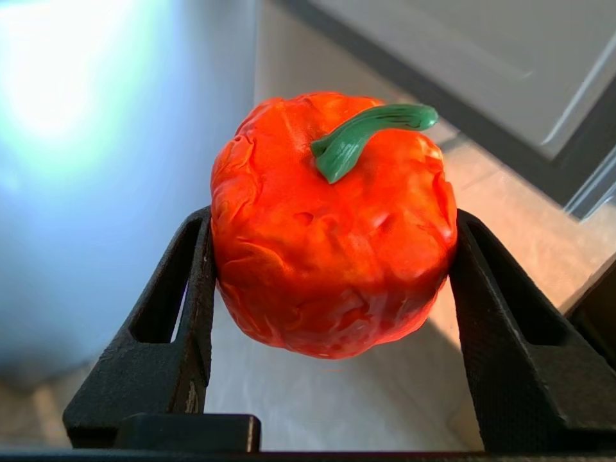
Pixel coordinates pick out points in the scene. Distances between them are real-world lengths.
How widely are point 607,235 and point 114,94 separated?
1.55m

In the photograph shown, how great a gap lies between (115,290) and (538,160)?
0.80 meters

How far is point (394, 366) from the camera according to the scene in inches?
40.60

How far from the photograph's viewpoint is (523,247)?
133.3 cm

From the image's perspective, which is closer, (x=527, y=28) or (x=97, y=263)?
(x=527, y=28)

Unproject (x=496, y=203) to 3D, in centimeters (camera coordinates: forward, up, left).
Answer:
(145.9, 9.9, -65.7)

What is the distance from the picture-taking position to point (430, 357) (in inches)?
41.57

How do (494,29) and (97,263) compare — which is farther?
(97,263)

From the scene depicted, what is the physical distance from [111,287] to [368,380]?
24.60 inches

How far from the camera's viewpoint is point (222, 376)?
0.97 m

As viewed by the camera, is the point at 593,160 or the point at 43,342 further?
the point at 43,342

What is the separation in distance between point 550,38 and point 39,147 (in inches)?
23.86

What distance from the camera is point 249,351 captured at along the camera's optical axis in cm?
101.7

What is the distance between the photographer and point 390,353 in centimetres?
105.2

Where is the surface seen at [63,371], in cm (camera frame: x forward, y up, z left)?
(92.0, -32.2, 56.1)

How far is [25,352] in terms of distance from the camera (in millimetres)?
803

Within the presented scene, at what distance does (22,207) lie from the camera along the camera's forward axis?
0.60 metres

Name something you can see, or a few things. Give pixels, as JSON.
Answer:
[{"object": "orange-red fruit", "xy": [328, 224]}, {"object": "green stem", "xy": [367, 134]}]
